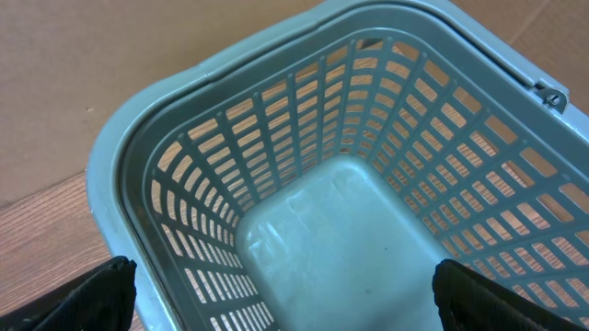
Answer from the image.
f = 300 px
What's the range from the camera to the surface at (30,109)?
36.1 centimeters
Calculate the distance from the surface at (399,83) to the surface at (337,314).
29.4 centimeters
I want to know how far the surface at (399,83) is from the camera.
30.0 centimeters
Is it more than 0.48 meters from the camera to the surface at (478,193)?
No
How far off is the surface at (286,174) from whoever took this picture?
41.5 centimeters
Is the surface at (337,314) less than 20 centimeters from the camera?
No
